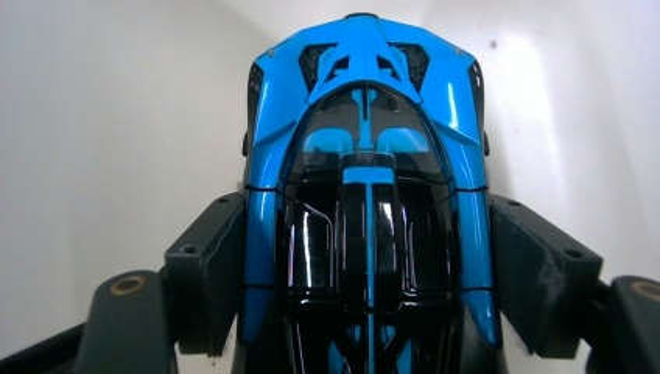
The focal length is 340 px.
The z-distance from the camera to the blue toy car seen at (366, 194) is 8.2 cm.
Measured in 3D, the distance from pixel (64, 167) to the blue toy car seen at (366, 194) is 23.6 cm.
Taking pixel (618, 159) as the reference, pixel (165, 195) is farther away by 5.0 cm.
The distance from pixel (129, 84) to pixel (165, 195) is 7.8 cm.
Along the camera's viewing axis, pixel (129, 84) is 21.8 cm out.
Looking through the camera, pixel (284, 225) is about 8.6 cm away.
